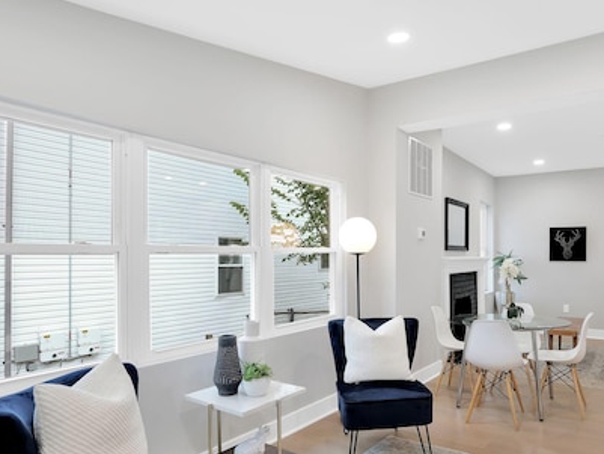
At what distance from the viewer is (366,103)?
408 centimetres

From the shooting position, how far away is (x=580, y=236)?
6.46 meters

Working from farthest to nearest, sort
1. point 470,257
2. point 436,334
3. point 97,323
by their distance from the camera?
point 470,257, point 436,334, point 97,323

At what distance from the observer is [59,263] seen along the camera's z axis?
243 centimetres

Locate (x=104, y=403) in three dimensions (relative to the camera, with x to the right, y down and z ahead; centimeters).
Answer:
(-69, 63, 165)

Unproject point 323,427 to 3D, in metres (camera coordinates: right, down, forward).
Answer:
(0.17, 1.55, 3.29)

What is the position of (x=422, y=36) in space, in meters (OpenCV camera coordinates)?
(0.81, -1.25, 2.94)

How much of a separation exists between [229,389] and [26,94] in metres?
1.74

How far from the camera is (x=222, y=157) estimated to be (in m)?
3.09

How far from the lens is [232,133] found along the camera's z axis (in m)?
3.09

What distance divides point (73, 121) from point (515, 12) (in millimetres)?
2519

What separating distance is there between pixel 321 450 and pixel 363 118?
2.80 metres

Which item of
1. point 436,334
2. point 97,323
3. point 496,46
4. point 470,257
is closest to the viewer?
point 97,323

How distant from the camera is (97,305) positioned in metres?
2.54

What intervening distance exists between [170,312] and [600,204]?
21.5ft

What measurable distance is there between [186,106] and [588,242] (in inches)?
252

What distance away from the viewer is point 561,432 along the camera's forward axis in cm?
293

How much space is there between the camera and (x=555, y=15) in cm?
256

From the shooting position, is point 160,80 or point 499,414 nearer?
point 160,80

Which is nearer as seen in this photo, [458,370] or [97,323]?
[97,323]

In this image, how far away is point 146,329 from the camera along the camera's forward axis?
105 inches

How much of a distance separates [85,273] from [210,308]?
80 cm
